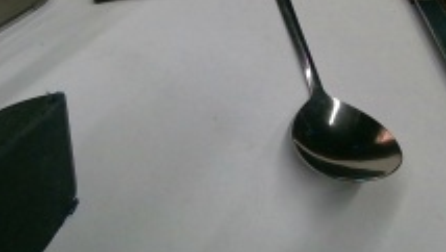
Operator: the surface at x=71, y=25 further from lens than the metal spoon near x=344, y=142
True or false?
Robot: True
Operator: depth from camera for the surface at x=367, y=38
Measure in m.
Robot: Approximately 0.211 m
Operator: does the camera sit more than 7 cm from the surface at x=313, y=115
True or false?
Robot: True
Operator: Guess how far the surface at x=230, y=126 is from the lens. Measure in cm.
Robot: Approximately 17.8 cm
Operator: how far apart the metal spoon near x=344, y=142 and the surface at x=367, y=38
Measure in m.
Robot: Approximately 0.077 m
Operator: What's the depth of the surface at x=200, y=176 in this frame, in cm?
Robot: Approximately 16.5 cm
